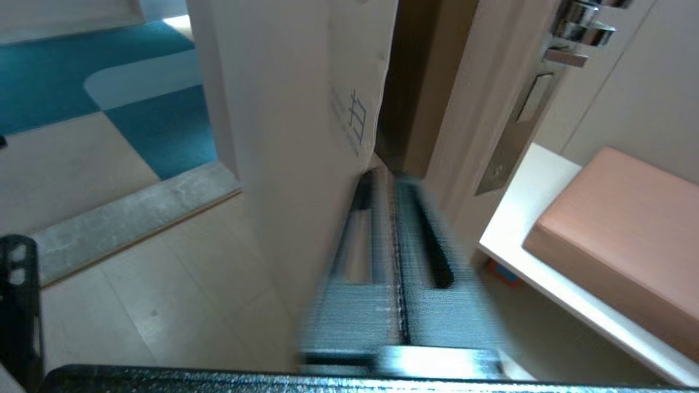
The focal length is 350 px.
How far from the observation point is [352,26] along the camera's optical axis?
0.191 meters

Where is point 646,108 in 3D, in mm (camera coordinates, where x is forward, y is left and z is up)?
(831, -702, 218)

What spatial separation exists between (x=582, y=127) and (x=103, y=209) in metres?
1.649

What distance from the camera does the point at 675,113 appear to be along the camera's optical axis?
790 mm

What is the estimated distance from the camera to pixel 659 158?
86.1cm

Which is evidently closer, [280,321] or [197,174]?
[280,321]

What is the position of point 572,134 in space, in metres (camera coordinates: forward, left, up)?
(0.996, -0.628, 0.187)

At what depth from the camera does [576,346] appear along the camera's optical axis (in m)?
0.980

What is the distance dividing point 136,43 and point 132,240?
6.480ft

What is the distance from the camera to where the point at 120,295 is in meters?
1.126

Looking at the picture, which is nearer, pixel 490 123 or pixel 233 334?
pixel 490 123

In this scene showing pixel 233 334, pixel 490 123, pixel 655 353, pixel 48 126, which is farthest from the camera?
pixel 48 126

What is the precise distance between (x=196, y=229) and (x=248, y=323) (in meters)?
0.457

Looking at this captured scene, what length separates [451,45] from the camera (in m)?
0.183

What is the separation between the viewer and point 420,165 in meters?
0.242

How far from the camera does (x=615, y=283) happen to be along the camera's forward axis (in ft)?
2.157

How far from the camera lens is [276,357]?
993 millimetres

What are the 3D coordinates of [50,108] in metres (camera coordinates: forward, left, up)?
(1.891, 1.607, 0.491)

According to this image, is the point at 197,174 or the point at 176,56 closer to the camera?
the point at 197,174

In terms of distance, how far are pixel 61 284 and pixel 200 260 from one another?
428 mm

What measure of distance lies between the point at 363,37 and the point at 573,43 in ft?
0.346

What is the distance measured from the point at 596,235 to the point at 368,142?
0.683 meters

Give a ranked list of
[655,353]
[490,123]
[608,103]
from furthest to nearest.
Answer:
[608,103] → [655,353] → [490,123]
